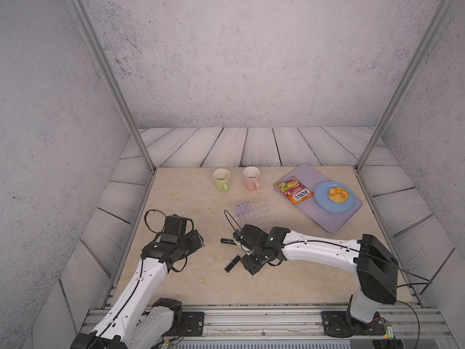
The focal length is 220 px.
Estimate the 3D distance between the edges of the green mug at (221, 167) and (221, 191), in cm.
12.5
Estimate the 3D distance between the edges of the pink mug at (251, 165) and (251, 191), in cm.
12.8
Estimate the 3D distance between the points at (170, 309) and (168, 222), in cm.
25.3
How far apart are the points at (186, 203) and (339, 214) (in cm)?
73.5
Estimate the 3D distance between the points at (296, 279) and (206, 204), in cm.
52.2
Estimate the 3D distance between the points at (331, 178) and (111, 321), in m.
1.10
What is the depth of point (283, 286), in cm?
83.0
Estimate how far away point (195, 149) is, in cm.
118.7
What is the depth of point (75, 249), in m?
0.71
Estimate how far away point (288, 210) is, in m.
1.05
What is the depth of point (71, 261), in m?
0.69
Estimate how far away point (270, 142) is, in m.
1.14
